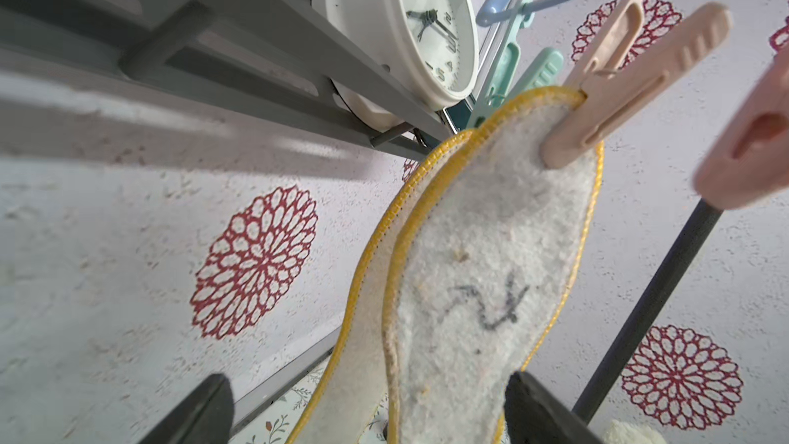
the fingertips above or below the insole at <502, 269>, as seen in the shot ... below
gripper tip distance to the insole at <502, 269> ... 2 in
